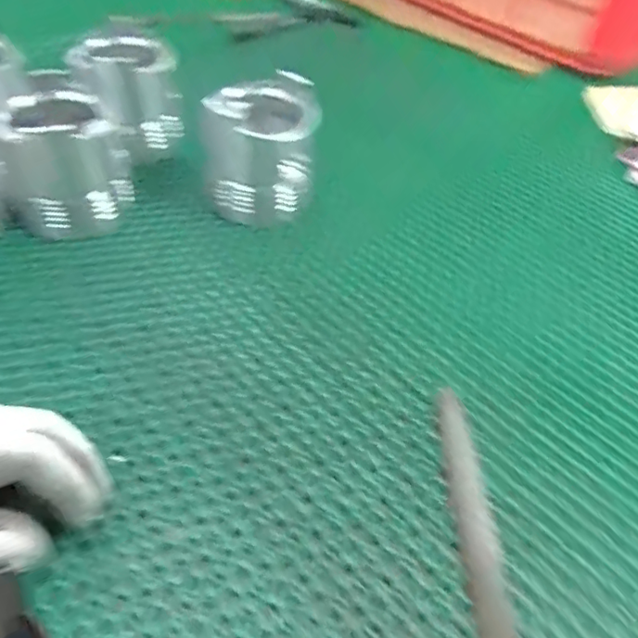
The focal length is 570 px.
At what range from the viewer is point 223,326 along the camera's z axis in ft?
1.30

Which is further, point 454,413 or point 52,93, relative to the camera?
point 52,93

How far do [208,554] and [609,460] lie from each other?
0.823ft

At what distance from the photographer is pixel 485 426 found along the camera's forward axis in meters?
0.36

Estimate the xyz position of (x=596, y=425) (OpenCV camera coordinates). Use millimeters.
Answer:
(184, 70, 376)

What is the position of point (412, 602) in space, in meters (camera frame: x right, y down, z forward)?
(0.048, 0.145, 0.291)

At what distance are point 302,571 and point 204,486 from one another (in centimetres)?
7.2

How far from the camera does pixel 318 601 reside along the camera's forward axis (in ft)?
0.95

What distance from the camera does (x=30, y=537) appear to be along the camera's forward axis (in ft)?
0.85

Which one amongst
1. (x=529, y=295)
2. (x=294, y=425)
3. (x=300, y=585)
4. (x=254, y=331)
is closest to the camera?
(x=300, y=585)

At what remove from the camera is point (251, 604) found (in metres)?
0.29

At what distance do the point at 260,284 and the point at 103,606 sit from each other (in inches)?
9.18

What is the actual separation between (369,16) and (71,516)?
74.9 cm

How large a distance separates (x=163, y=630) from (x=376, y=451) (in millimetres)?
147

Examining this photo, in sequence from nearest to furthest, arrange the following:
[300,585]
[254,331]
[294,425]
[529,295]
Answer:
1. [300,585]
2. [294,425]
3. [254,331]
4. [529,295]

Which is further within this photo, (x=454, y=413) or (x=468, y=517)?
(x=454, y=413)

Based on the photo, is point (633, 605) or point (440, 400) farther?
point (440, 400)

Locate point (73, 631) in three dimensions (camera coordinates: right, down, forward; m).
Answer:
(-0.117, 0.148, 0.270)

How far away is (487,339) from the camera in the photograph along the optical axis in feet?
1.36

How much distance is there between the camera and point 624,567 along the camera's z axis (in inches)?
12.35

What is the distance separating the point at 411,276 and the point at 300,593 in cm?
24.6

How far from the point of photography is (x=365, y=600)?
0.29 m

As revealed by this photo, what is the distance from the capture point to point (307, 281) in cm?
43.8
